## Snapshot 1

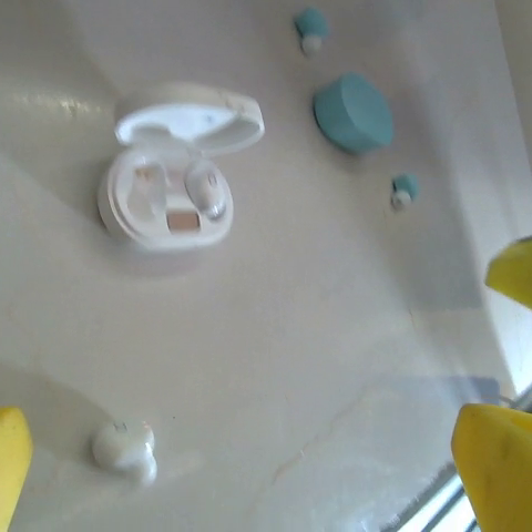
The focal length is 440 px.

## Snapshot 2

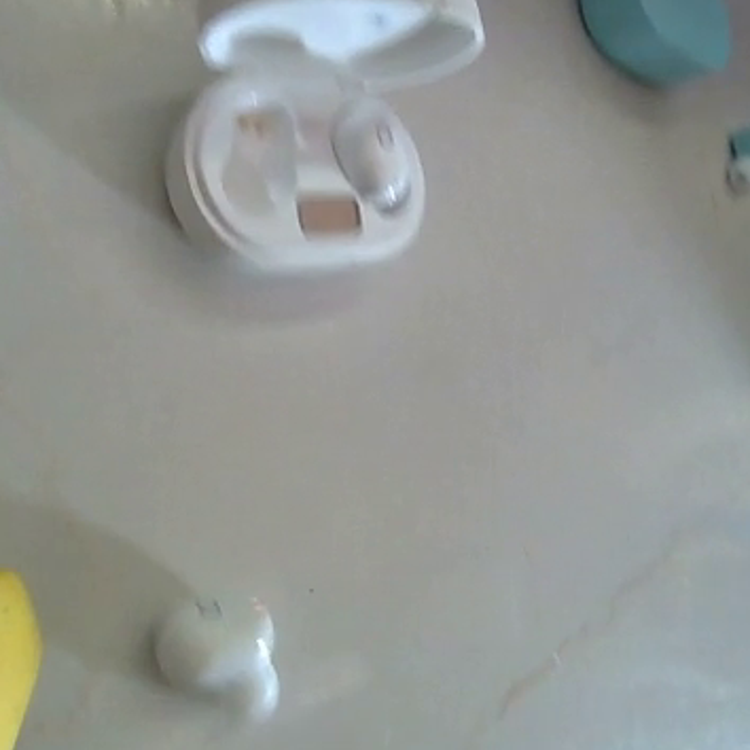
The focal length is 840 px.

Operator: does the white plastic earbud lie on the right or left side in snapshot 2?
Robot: left
